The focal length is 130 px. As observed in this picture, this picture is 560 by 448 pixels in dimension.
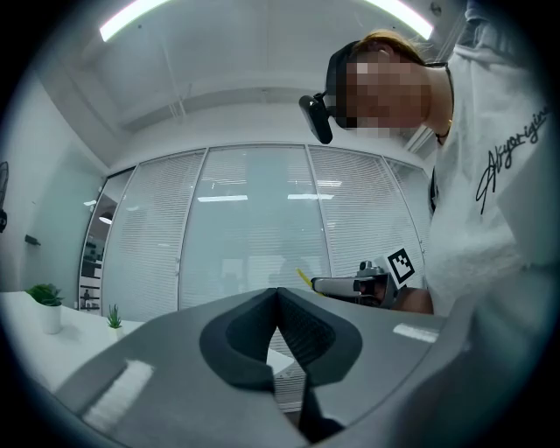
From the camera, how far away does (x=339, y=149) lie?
4.461 ft

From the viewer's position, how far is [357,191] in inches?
44.94

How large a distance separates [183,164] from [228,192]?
0.73 m

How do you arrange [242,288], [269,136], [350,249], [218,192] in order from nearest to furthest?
[242,288] < [350,249] < [218,192] < [269,136]

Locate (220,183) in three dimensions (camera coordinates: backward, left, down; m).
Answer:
(-1.072, 0.527, -0.354)

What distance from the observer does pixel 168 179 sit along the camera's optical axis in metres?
1.08

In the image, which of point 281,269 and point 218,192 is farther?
point 218,192

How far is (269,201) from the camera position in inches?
40.46

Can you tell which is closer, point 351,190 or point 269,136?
point 351,190

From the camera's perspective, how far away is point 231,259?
33.37 inches

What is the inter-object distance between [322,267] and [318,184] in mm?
709

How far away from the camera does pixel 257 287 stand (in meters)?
0.79

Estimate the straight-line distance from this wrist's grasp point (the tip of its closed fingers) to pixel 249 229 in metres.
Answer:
0.85

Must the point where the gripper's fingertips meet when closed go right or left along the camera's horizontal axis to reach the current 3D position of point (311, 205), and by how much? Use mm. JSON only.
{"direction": "right", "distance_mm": 241}

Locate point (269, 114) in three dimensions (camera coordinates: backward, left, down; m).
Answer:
(-1.527, 0.155, -1.531)

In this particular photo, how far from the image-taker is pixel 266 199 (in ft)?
3.40

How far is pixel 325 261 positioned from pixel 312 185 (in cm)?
65.1

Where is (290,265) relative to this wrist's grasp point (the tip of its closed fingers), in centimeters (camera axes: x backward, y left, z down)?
(-74.6, -6.4, 22.8)

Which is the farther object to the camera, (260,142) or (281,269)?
(260,142)

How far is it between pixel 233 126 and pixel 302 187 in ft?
4.01

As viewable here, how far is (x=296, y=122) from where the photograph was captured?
4.869 ft

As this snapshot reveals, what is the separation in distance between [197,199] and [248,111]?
1532mm

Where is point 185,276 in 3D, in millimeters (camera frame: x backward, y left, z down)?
(-778, 663, 371)

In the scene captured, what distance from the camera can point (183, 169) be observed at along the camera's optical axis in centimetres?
113.5

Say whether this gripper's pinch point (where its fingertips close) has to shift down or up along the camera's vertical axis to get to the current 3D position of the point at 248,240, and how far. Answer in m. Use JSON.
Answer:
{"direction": "down", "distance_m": 0.063}

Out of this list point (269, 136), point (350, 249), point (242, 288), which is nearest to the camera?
point (242, 288)

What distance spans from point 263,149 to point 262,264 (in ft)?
3.70
